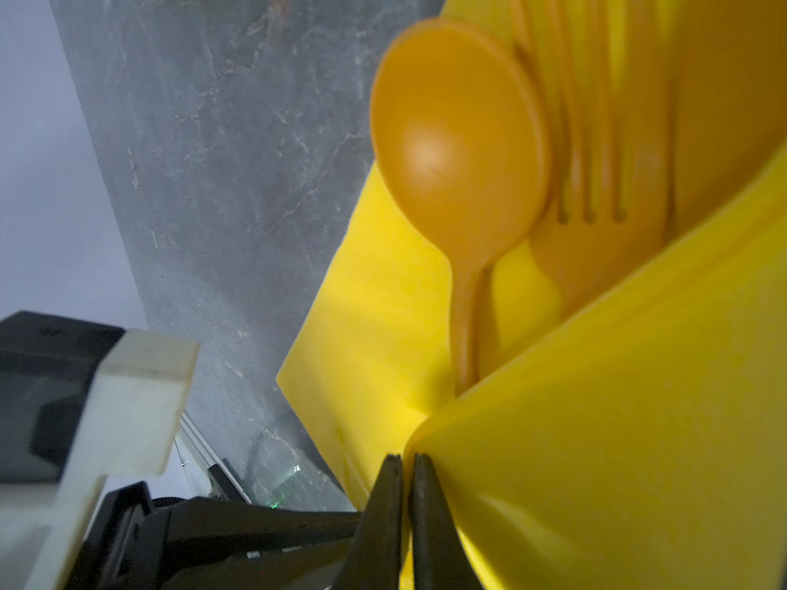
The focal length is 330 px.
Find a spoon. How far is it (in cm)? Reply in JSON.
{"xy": [457, 109], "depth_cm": 6.6}
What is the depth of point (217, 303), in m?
0.23
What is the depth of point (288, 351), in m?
0.17
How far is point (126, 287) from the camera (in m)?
0.44
